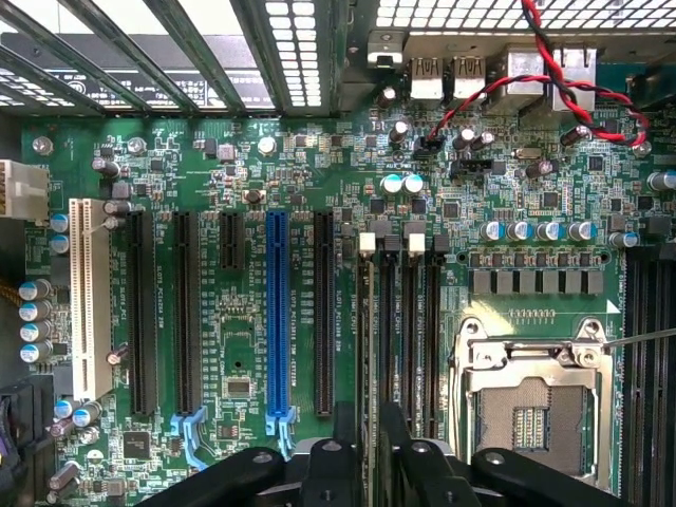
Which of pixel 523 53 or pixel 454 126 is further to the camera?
pixel 454 126

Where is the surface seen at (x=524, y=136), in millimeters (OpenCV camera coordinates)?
(86, -56, 190)

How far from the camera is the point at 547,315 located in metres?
0.192

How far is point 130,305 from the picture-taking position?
0.185 meters

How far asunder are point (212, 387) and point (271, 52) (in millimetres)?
144

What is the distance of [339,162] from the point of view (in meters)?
0.189

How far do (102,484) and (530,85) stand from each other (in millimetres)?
255

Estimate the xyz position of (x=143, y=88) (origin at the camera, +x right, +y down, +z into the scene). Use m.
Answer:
(-0.088, -0.077, 0.187)

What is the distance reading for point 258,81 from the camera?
190 mm

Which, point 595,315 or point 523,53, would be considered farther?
point 595,315

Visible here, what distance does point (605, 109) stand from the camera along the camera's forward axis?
0.623 ft

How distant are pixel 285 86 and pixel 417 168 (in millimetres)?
71

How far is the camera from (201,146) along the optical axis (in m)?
0.187

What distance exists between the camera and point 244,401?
192mm

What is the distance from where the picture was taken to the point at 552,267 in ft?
0.627

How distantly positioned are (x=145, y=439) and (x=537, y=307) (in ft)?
0.629

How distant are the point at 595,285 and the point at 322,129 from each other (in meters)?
0.142

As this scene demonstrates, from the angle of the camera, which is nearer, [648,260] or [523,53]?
[523,53]

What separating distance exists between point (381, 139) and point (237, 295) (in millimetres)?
97

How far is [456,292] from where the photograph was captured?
0.629 ft

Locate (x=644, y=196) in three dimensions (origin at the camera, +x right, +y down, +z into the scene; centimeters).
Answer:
(14.3, -2.8, 19.0)
